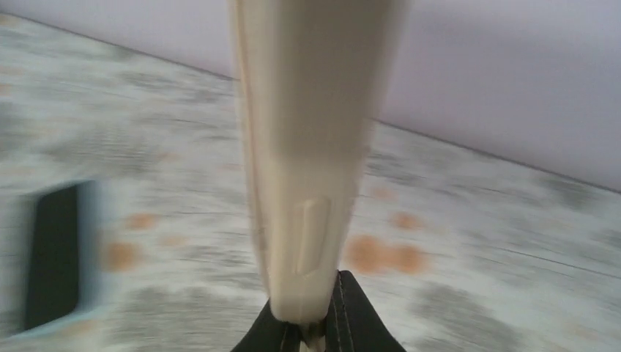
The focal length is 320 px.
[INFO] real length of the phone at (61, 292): 15.7 cm
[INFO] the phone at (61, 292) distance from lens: 28.5 cm
